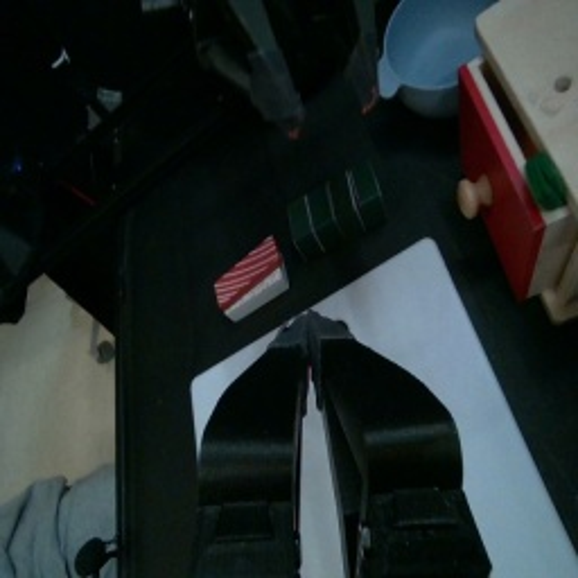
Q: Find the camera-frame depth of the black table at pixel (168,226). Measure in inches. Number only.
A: 20.1
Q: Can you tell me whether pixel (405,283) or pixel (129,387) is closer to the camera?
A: pixel (405,283)
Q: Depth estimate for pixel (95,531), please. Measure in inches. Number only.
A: 25.0
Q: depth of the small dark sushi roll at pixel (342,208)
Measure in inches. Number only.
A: 13.4
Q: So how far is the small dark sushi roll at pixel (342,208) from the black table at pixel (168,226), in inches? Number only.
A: 11.1
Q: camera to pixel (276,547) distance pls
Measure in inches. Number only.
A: 2.6
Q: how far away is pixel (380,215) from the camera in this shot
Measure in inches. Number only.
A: 13.8
